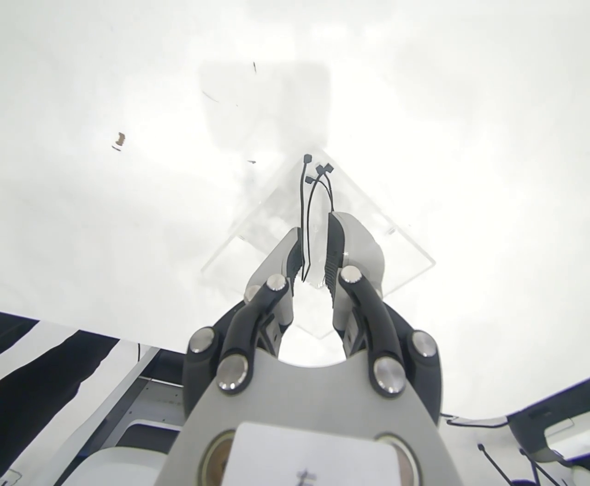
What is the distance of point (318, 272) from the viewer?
0.169m

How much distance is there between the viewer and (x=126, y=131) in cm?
11.8

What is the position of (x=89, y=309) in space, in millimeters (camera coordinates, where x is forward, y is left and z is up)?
(187, 203, -75)

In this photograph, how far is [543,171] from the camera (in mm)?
129

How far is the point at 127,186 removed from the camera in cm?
13.3

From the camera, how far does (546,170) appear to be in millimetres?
129

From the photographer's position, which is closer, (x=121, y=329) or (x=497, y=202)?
(x=497, y=202)

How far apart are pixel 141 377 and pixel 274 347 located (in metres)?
0.708

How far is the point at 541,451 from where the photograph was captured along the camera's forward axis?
1.261 metres

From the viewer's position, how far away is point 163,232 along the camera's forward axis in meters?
0.150

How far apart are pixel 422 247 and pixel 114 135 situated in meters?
0.214

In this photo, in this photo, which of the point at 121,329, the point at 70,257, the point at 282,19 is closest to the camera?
the point at 282,19

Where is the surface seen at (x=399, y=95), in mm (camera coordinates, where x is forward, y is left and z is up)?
(110, -47, 71)

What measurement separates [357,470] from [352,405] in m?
0.012

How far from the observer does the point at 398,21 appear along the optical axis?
96mm

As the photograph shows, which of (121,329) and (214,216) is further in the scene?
(121,329)

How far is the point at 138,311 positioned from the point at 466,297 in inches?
11.75
